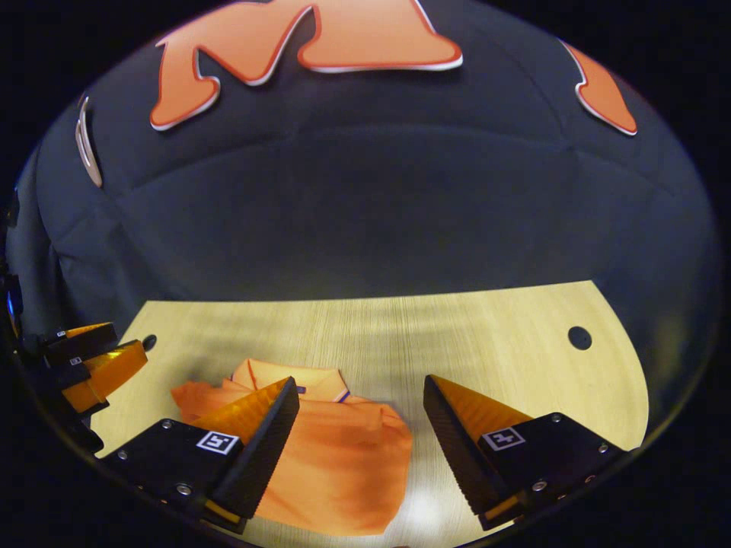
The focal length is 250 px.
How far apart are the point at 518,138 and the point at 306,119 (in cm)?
22.7

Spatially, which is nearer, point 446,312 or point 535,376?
point 535,376

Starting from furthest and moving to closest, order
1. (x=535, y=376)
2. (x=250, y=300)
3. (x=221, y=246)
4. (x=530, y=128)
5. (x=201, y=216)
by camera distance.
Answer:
(x=250, y=300) > (x=221, y=246) > (x=201, y=216) > (x=535, y=376) > (x=530, y=128)

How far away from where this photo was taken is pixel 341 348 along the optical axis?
341mm

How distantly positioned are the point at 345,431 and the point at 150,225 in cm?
47.4

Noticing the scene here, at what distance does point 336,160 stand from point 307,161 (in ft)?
0.108

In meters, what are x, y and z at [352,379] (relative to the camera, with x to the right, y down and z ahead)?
(-0.015, 0.158, 0.297)

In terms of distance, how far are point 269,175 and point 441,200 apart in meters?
0.203

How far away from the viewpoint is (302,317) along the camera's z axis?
0.396 meters

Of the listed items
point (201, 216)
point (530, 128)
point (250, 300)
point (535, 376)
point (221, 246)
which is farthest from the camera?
point (250, 300)

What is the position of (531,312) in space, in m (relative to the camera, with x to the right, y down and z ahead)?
(0.282, 0.071, 0.340)

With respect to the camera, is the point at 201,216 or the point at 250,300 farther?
the point at 250,300

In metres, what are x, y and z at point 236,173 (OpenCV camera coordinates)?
(-0.154, -0.139, 0.244)

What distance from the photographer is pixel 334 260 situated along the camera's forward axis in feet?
1.152

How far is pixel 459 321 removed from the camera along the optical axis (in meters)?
0.354

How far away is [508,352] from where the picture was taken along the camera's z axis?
0.292 metres

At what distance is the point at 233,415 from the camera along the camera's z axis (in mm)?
85

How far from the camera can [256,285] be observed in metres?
0.403

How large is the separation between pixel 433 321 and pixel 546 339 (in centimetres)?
19.4

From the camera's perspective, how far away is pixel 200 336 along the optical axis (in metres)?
0.369

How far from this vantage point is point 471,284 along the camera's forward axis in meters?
0.381

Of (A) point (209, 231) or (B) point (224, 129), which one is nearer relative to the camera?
(B) point (224, 129)

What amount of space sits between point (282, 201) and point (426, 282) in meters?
0.253
